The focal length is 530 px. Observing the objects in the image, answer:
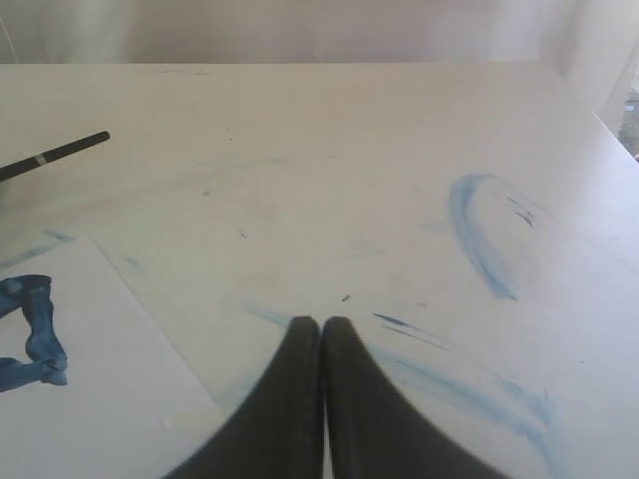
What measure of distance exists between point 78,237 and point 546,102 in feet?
1.635

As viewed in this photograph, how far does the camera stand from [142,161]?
499mm

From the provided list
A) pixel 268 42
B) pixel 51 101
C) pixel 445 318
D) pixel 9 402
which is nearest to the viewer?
pixel 9 402

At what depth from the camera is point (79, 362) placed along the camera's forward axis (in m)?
0.313

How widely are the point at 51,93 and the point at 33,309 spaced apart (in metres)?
0.377

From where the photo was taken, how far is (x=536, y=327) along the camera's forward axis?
334mm

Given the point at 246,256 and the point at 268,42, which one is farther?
the point at 268,42

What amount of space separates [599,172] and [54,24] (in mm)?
729

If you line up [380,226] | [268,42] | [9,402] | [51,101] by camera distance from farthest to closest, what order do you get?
1. [268,42]
2. [51,101]
3. [380,226]
4. [9,402]

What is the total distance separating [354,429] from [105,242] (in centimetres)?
36.4

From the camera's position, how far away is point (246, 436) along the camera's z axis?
76 mm

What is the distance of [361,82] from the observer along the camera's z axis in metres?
0.651

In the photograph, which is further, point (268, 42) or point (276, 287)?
point (268, 42)

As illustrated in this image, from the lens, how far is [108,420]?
0.283m

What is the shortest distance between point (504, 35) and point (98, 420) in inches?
27.26

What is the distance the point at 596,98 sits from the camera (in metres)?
0.774

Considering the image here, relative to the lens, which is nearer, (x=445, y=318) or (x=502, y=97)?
(x=445, y=318)

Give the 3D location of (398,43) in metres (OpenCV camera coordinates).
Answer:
(0.111, -0.276, 0.748)

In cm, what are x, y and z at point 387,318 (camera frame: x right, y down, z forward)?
(4.2, 5.0, 33.9)

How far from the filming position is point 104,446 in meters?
0.271

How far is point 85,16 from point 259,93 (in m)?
0.320

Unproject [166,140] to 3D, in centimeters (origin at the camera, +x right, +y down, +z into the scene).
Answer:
(-15.3, -9.9, 53.2)

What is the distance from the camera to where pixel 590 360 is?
1.031 feet
